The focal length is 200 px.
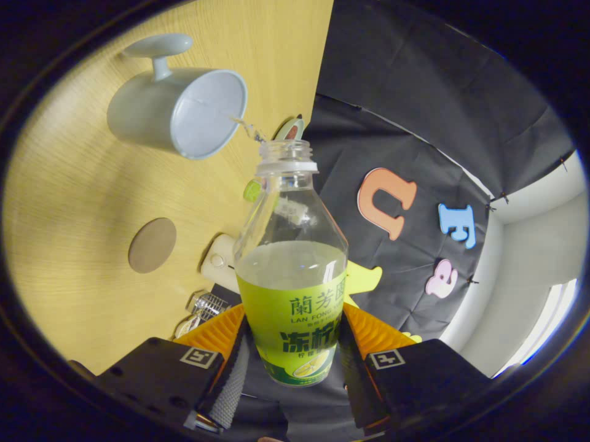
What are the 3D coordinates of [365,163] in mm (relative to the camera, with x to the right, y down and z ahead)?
(303, -286, 786)

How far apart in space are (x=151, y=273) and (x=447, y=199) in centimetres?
124.8

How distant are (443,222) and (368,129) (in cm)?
65.9

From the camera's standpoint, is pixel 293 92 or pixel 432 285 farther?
pixel 432 285

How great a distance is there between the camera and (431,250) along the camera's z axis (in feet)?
2.62

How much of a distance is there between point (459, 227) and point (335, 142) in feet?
2.81

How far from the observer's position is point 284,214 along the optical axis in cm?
9.4

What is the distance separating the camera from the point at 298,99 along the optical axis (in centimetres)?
55.5

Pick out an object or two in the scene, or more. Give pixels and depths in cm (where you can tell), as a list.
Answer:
- counter (83,196)
- cup (179,110)
- tilted bottle (292,270): 8.6 cm

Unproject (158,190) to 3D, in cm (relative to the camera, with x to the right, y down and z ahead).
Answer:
(-20.5, -5.4, 24.3)

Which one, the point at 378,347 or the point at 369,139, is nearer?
the point at 378,347

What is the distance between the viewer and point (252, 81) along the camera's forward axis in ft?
0.88

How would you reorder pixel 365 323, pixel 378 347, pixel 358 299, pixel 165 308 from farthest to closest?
pixel 358 299 > pixel 165 308 > pixel 365 323 > pixel 378 347

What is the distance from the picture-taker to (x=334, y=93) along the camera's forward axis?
753 millimetres

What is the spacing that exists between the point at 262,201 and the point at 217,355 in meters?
0.09

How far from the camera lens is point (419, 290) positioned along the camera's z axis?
0.78 meters

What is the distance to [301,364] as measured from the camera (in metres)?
0.10

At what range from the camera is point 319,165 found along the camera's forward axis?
2.531 ft
